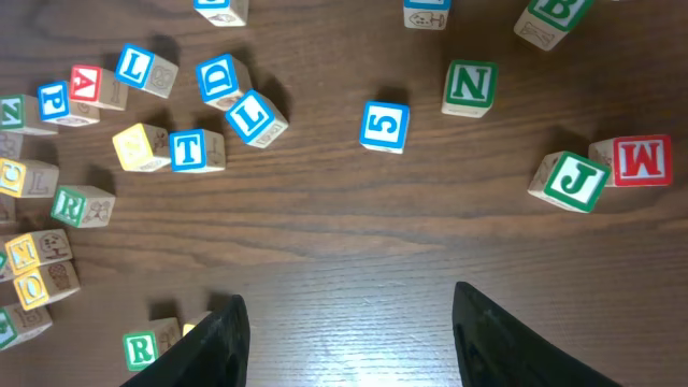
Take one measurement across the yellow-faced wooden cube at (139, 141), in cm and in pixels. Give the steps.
Physical span ≈ 3.8 cm
Edges: (138, 123), (143, 171)
Span in pixels = sqrt((143 - 138)^2 + (171 - 123)^2) = 48 px
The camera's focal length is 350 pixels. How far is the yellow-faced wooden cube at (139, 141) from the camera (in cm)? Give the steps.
Distance from the camera = focal length * physical span / span in pixels = 350 * 3.8 / 48 = 27.7 cm
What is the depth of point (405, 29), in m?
0.264
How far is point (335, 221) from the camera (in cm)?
27.6
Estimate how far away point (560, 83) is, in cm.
24.3
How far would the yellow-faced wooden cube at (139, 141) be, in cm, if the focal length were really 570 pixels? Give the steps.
Distance from the camera = focal length * physical span / span in pixels = 570 * 3.8 / 48 = 45.1 cm
